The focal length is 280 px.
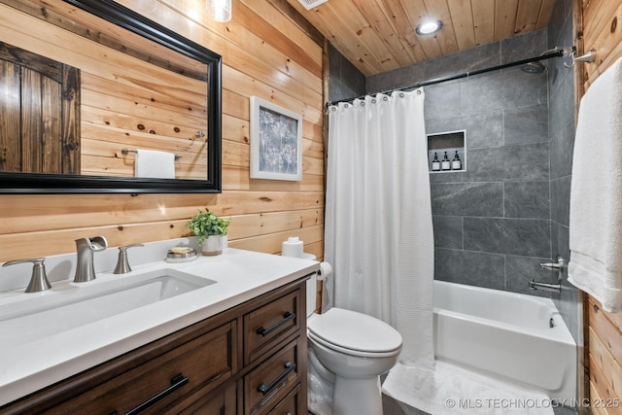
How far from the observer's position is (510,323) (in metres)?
2.19

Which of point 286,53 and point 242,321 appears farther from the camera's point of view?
point 286,53

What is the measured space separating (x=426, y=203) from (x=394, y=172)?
0.98 feet

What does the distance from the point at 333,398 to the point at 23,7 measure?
77.2 inches

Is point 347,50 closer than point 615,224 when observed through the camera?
No

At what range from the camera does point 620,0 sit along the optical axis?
0.96 m

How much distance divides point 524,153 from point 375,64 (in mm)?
1485

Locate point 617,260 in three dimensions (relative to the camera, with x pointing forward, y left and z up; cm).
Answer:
(78, -85, -15)

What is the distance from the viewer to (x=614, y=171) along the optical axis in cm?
81

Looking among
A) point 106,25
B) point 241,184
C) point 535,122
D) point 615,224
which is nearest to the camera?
point 615,224

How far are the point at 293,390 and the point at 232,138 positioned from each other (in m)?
1.18

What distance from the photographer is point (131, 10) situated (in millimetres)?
1052

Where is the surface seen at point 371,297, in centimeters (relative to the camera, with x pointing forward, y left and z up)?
(204, -44, -65)

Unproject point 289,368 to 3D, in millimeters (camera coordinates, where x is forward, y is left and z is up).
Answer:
(1006, 78, -577)

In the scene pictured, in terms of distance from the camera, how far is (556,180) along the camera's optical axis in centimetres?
192

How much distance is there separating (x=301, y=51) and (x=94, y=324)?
6.48 ft

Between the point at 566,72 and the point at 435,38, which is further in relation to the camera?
the point at 435,38

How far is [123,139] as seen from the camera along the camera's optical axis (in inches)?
40.8

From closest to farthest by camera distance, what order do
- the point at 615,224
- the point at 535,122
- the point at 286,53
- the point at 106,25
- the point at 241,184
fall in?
the point at 615,224 < the point at 106,25 < the point at 241,184 < the point at 286,53 < the point at 535,122

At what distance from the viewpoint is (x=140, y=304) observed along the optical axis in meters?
0.94

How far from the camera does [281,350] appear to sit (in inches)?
38.1

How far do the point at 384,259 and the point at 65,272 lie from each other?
1.70 metres

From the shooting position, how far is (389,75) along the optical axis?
2828 millimetres
